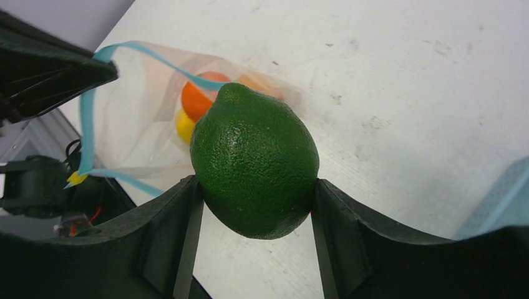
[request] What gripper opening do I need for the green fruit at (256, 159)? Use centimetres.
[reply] roughly 7.1 centimetres
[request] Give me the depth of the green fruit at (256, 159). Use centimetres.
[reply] roughly 11.9 centimetres
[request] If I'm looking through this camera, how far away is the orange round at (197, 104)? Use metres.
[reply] roughly 0.334 metres
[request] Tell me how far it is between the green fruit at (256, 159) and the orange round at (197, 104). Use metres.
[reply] roughly 0.237 metres
